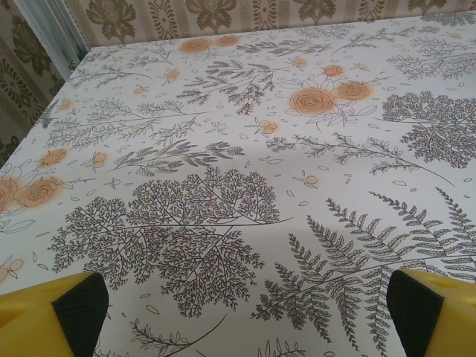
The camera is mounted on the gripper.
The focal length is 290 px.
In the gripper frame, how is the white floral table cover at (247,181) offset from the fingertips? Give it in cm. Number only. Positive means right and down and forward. [+0.3, +2.3, +12.1]
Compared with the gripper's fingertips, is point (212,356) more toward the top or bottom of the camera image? bottom
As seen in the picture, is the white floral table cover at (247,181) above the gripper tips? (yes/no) yes
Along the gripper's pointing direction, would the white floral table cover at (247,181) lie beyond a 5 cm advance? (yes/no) yes
